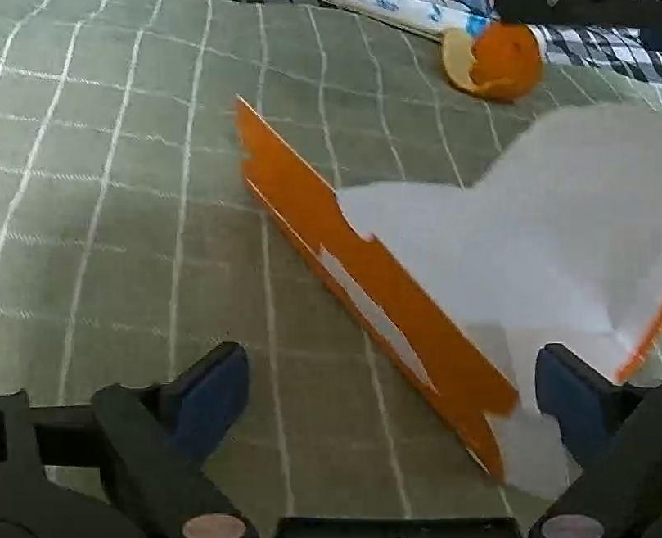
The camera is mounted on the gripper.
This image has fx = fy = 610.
Seen from the camera, the spot at pixel (x=154, y=250) lies at a depth of 19cm.
Between the spot at pixel (x=26, y=484) and the spot at pixel (x=483, y=278), the one that comes first in depth is the spot at pixel (x=26, y=484).
The z-distance from the camera to the spot at pixel (x=51, y=76) is 24cm.
The image puts the spot at pixel (x=168, y=333) at a depth of 17cm.
The distance between the lens and the spot at pixel (x=622, y=522) is 6cm.
The distance from the camera to the spot at pixel (x=105, y=183) is 21cm.
In the real scene, the spot at pixel (x=26, y=484) and the spot at pixel (x=51, y=76) are separated by 22cm, point to point.
A string stretched from the spot at pixel (x=168, y=333) to the spot at pixel (x=105, y=183) would measure 7cm.
